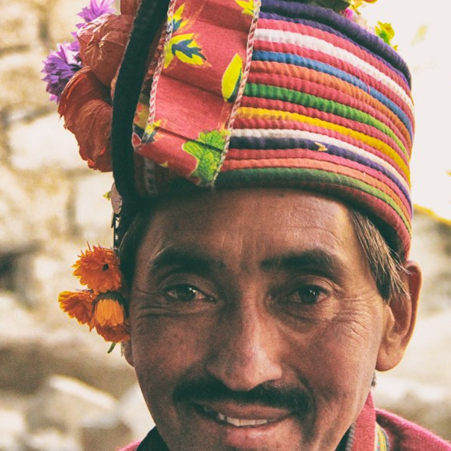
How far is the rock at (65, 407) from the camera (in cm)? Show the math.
Opposite edges: (30, 400), (115, 410)
Physical size ≈ 35.2 cm
Size in pixels = √((115 − 30)² + (410 − 400)²) = 86 px
Focal length ≈ 1090 px
Depth = focal length × physical size ÷ size in pixels = 1090 × 35.2 ÷ 86 = 446.1 cm
